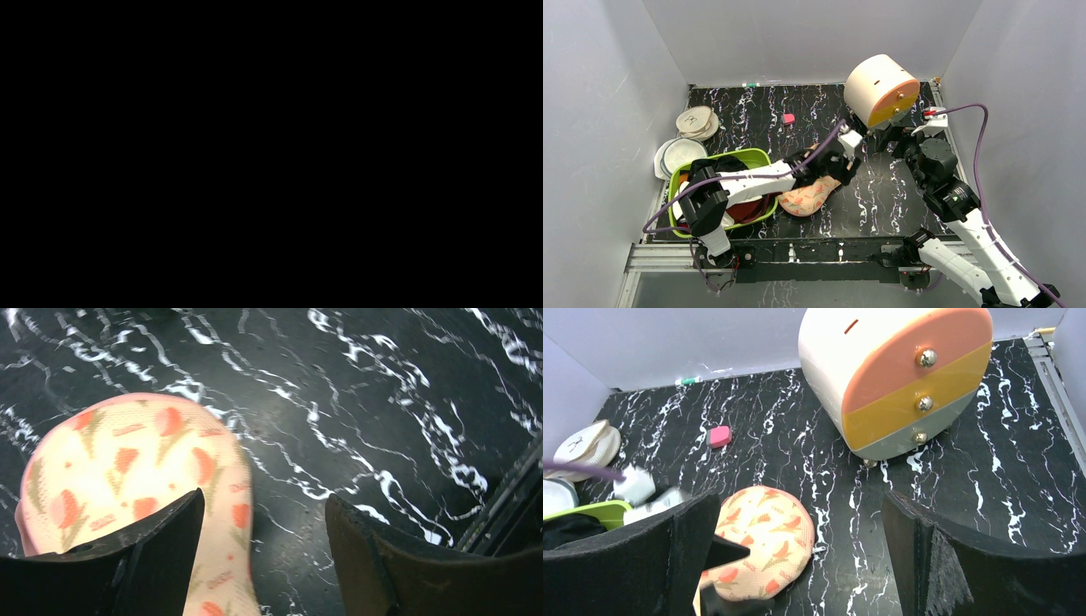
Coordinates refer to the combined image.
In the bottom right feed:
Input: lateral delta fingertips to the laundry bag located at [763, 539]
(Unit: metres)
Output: 0.067m to the left.
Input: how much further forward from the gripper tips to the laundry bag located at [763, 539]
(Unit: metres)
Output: 0.101m.
